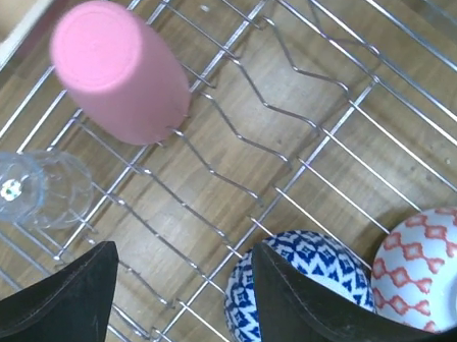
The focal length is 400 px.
If this photo were rotated 180 degrees, which side would the blue-patterned bowl at (x=312, y=252) be on, left or right?
=> Left
If the photo were mistakenly rotated 180 degrees and then flipped top-to-bottom, which side of centre would the blue-patterned bowl at (x=312, y=252) be on, left or right?
=> Left
Cropping away the half of the image without the pink cup, which half would be kept, right or left?
=> Left
